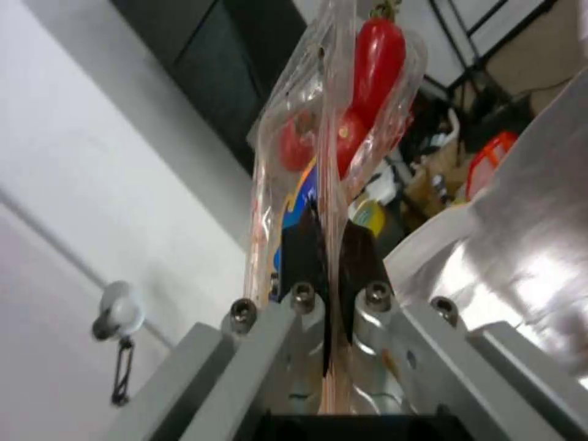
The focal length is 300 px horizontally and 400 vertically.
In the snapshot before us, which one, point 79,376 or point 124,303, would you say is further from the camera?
point 79,376

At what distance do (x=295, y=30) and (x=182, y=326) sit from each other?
929 millimetres

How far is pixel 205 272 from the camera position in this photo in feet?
3.07

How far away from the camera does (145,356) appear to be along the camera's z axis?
3.756 feet

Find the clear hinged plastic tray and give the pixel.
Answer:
(334, 111)

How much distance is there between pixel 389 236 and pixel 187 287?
69.6cm

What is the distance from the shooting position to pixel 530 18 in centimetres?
228.6

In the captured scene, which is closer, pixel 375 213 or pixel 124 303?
pixel 124 303

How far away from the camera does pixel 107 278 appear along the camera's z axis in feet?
3.46

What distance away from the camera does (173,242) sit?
2.964 ft

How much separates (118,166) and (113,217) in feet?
0.54

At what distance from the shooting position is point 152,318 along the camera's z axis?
1119 millimetres

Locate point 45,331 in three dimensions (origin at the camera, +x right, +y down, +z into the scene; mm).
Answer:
(-862, 290, 1017)

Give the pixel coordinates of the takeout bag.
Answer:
(527, 244)

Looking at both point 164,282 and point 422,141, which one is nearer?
point 164,282

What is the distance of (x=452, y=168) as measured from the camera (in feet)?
5.28

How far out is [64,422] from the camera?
3.351 ft

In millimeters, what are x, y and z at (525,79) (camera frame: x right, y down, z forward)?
(1576, -720, 2035)

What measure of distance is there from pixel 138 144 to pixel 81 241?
43.8cm
